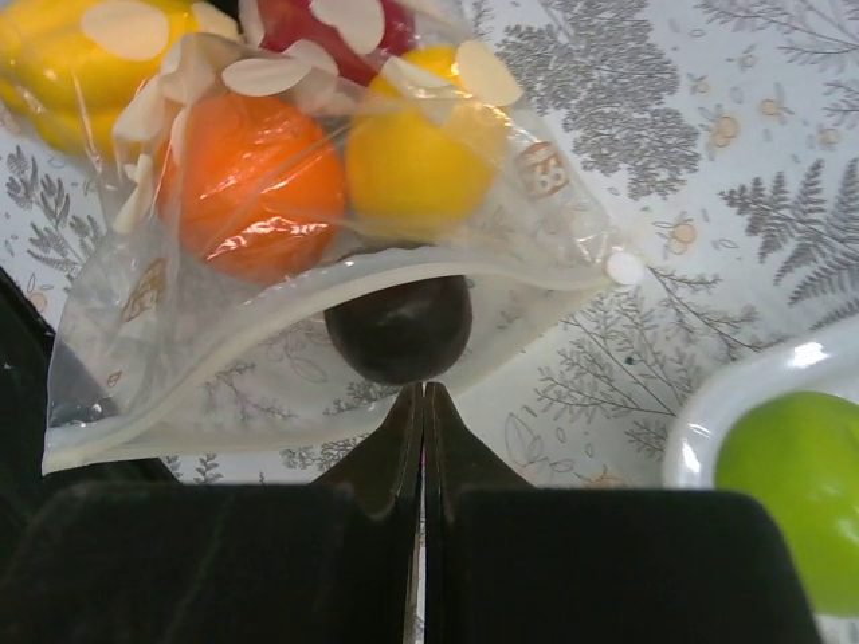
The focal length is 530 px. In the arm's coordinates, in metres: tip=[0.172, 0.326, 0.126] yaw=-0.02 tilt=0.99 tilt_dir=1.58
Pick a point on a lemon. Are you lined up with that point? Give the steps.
Lemon: at (419, 175)
Spot straight below the gripper: (436, 394)
Gap right in the image ≈ -0.005 m
Gap up in the image ≈ 0.083 m
Image right, in the arm's axes = (cos(yaw), sin(yaw)) = (cos(-0.02), sin(-0.02)) = (1.000, -0.020)
Image up, in the arm's axes = (-sin(yaw), cos(yaw)) = (0.020, 1.000)
Move = gap right × image right + gap up × image up = -0.005 × (1.000, -0.020) + 0.083 × (0.020, 1.000) = (-0.003, 0.083) m
Goal = tip + move = (0.172, 0.326) + (-0.003, 0.083) = (0.169, 0.409) m
Length of the move = √((-0.003)² + 0.083²) = 0.083 m
Lined up (within 0.02 m)? 0.083 ≥ 0.02, so no
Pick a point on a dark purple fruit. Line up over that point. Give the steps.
Dark purple fruit: at (400, 334)
Spot straight below the gripper: (436, 394)
Gap right in the image ≈ -0.012 m
Gap up in the image ≈ 0.023 m
Image right, in the arm's axes = (cos(yaw), sin(yaw)) = (cos(-0.02), sin(-0.02)) = (1.000, -0.020)
Image up, in the arm's axes = (-sin(yaw), cos(yaw)) = (0.020, 1.000)
Move = gap right × image right + gap up × image up = -0.012 × (1.000, -0.020) + 0.023 × (0.020, 1.000) = (-0.012, 0.023) m
Goal = tip + move = (0.172, 0.326) + (-0.012, 0.023) = (0.160, 0.349) m
Length of the move = √((-0.012)² + 0.023²) = 0.026 m
Lined up before the move (within 0.02 m)? 0.026 ≥ 0.02, so no
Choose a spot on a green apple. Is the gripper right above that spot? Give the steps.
Green apple: at (788, 455)
Spot straight below the gripper: (436, 394)
Gap right in the image ≈ 0.112 m
Gap up in the image ≈ -0.019 m
Image right, in the arm's axes = (cos(yaw), sin(yaw)) = (cos(-0.02), sin(-0.02)) = (1.000, -0.020)
Image up, in the arm's axes = (-sin(yaw), cos(yaw)) = (0.020, 1.000)
Move = gap right × image right + gap up × image up = 0.112 × (1.000, -0.020) + (-0.019) × (0.020, 1.000) = (0.112, -0.021) m
Goal = tip + move = (0.172, 0.326) + (0.112, -0.021) = (0.284, 0.305) m
Length of the move = √(0.112² + (-0.021)²) = 0.114 m
Lined up (within 0.02 m)? 0.114 ≥ 0.02, so no
